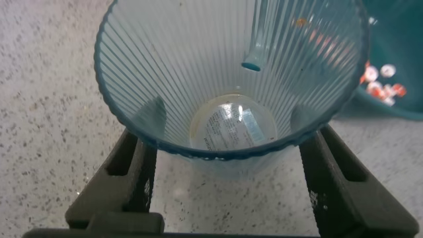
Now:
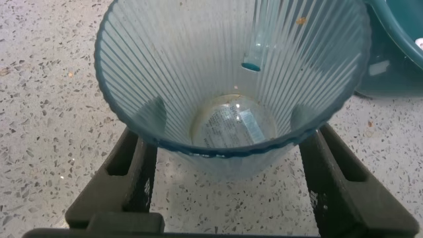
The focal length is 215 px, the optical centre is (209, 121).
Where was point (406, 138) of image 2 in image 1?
[375, 154]
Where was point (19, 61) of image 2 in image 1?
[45, 98]
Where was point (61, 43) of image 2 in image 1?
[78, 82]
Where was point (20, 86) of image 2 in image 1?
[45, 118]
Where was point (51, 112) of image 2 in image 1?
[69, 139]
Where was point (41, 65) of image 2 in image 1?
[62, 100]
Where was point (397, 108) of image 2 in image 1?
[367, 128]
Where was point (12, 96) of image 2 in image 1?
[39, 127]
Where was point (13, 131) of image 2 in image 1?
[39, 155]
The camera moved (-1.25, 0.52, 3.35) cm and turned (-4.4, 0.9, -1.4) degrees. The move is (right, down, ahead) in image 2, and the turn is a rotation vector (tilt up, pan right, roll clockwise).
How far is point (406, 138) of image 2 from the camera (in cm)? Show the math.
Same point in image 1: (375, 154)
Lens distortion: small
Without the rotation = (375, 154) rotated by (4.4, -0.9, 1.4) degrees = (368, 141)
Parallax in x = 368 - 406 = -38 px
Pixels from centre = 368 - 209 = 159 px
Depth = (focal length · move right - pixels from centre · move ahead) / parallax = (215 · (-1.25) - 159 · 3.35) / (-38) = (-268.75 - 532.65) / (-38) = -801.4 / (-38) = 21.1 cm
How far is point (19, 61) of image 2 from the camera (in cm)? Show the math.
Same point in image 1: (45, 98)
Lens distortion: small
Without the rotation = (45, 98) rotated by (4.4, -0.9, 1.4) degrees = (38, 77)
Parallax in x = 38 - 19 = 19 px
Pixels from centre = 38 - 209 = -171 px
Depth = (focal length · move right - pixels from centre · move ahead) / parallax = (215 · (-1.25) - (-171) · 3.35) / 19 = (-268.75 - (-572.85)) / 19 = 304.1 / 19 = 16.0 cm
